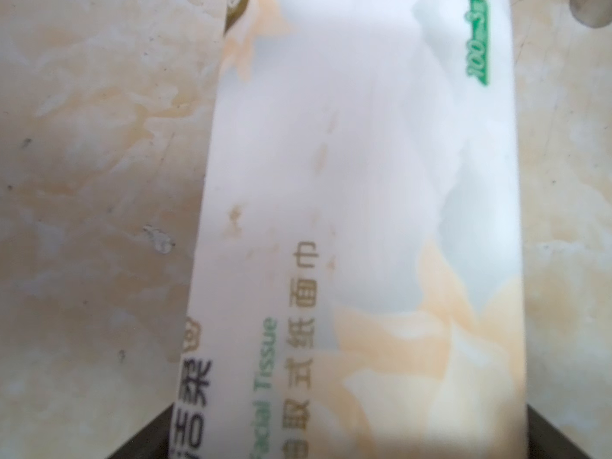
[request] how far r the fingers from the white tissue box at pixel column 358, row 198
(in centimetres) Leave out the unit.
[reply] 6.3
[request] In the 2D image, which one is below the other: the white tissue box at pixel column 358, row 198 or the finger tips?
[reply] the finger tips
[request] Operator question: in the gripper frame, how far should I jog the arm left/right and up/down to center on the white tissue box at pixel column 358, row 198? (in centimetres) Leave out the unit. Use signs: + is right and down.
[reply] [0.3, -6.2]
